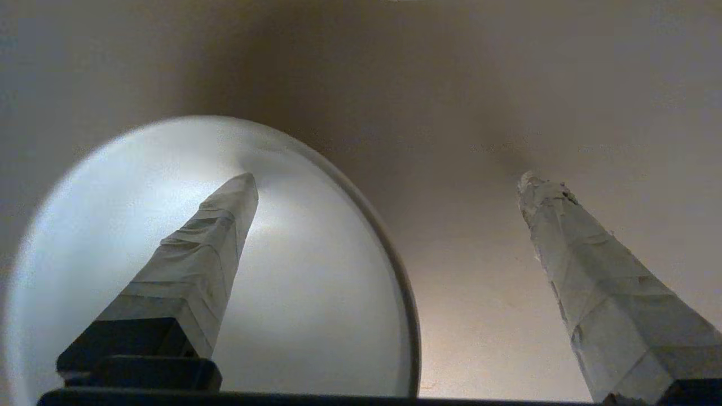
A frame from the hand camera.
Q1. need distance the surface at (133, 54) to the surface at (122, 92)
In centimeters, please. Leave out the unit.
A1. 2.1

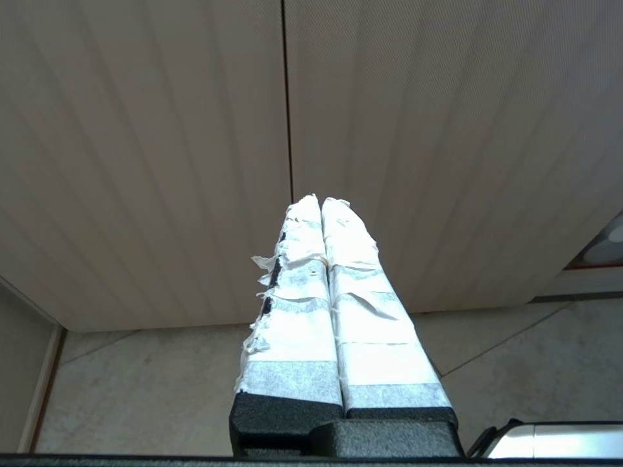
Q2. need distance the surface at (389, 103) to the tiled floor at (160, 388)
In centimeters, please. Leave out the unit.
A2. 64.8

